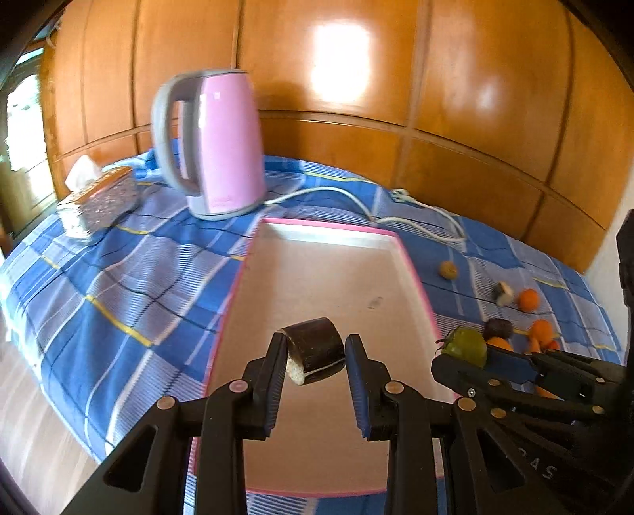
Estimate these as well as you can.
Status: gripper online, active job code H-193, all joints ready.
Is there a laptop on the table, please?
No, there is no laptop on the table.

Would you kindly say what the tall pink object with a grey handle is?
An electric kettle

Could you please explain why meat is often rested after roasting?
Resting helps the meat hold on to its juices when it is sliced.

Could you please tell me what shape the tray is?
Rectangular with rounded corners

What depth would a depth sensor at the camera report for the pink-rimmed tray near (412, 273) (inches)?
Approx. 10.4 inches.

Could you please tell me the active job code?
H-193

